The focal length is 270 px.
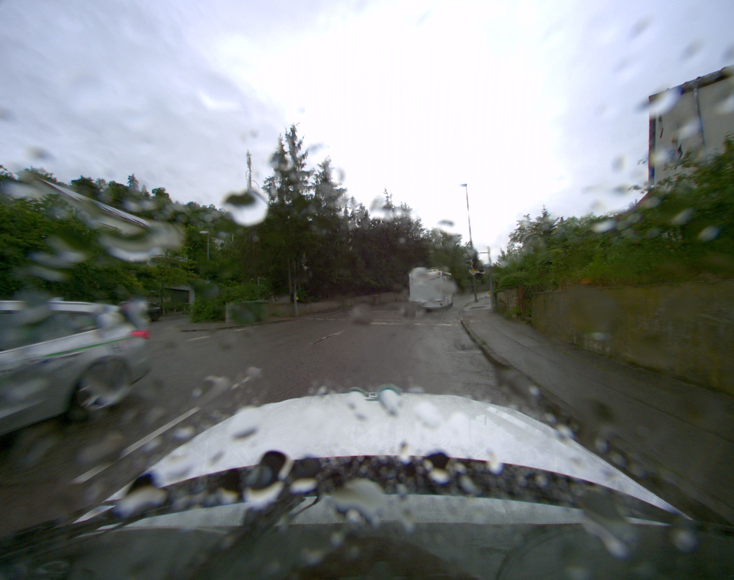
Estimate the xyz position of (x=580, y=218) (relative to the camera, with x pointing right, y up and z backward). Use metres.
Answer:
(18.21, 6.00, -23.95)

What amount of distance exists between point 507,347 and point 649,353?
251 cm

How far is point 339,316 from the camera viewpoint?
16.9 m

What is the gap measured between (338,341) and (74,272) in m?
20.9

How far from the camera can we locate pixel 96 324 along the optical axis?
3777 mm

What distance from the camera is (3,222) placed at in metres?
16.3

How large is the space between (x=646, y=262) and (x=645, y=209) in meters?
1.01

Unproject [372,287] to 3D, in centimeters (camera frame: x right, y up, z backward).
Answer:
(7, 9, -3015)

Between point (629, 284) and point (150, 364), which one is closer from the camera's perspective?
point (150, 364)

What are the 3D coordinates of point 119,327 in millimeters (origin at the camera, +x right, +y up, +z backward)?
(-3551, -548, -3862)

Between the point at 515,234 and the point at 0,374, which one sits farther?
the point at 515,234

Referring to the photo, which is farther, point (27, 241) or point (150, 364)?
point (27, 241)

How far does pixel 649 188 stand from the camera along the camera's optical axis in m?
4.74

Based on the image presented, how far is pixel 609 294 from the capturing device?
5.34m

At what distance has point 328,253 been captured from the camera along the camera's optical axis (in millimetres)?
20612

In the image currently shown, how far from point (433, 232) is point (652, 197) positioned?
160 ft

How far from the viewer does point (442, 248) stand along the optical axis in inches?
2043

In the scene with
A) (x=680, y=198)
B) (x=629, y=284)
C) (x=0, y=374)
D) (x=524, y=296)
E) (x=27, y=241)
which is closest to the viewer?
(x=0, y=374)

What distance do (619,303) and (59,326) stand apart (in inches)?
335

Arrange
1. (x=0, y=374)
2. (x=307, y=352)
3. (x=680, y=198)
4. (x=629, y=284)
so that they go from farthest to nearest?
(x=307, y=352)
(x=629, y=284)
(x=680, y=198)
(x=0, y=374)

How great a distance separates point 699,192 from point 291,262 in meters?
20.3

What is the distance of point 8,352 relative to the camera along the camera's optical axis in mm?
2681

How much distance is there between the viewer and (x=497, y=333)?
846 cm
